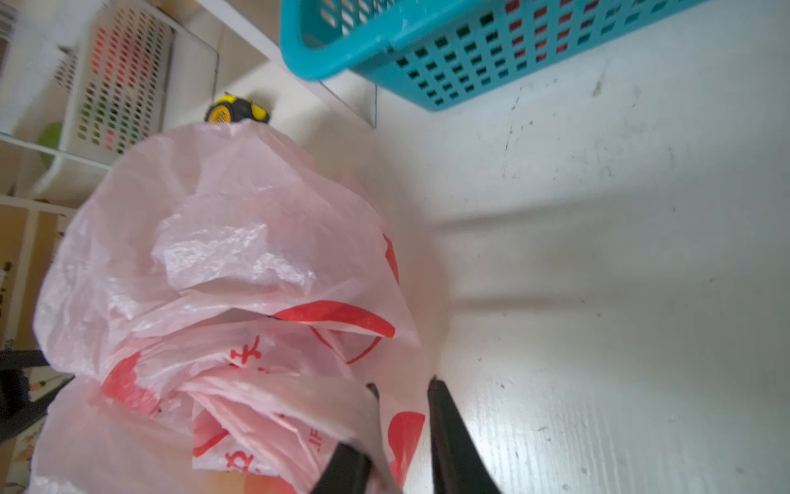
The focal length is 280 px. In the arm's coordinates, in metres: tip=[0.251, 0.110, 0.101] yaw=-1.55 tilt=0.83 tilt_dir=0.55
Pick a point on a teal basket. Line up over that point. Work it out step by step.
Teal basket: pixel (437, 50)
Spot straight below the gripper: (472, 356)
Gap right in the picture ≈ 0.010 m (measured in the arm's xy plane; from this camera angle, the point appears left of the landing spot)
Gap up in the picture ≈ 0.142 m
Picture right, in the arm's axes = (cos(yaw), sin(yaw)) = (cos(-1.55), sin(-1.55)) = (0.021, -1.000)
Picture up, in the arm's axes = (-sin(yaw), cos(yaw)) = (1.000, 0.021)
Move = gap right × picture right + gap up × picture up = 0.010 × (0.021, -1.000) + 0.142 × (1.000, 0.021) = (0.142, -0.007) m
Goal = tip + move = (0.251, 0.110) + (0.142, -0.007) = (0.393, 0.103) m
Length of the move = √(0.142² + (-0.007)²) = 0.142 m
Lined up before the move (within 0.02 m)? 0.142 ≥ 0.02, so no
